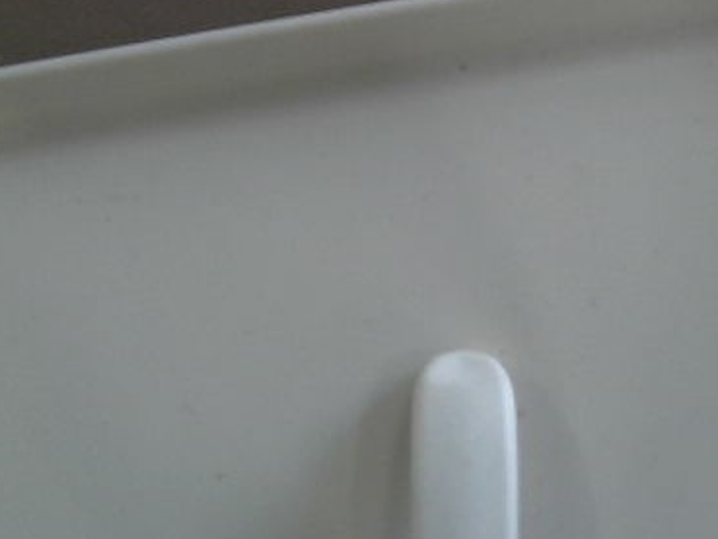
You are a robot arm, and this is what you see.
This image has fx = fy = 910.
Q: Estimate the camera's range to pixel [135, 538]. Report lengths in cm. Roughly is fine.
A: Maybe 16 centimetres.
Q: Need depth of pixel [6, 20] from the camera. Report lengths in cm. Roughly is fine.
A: Somewhere near 17 centimetres.
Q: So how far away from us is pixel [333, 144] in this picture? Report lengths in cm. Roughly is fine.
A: The camera is 16 centimetres from pixel [333, 144].
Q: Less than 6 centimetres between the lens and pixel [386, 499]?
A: no
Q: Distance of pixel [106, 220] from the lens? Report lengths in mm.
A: It's about 166 millimetres away.
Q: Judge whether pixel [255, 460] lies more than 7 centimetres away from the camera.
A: yes
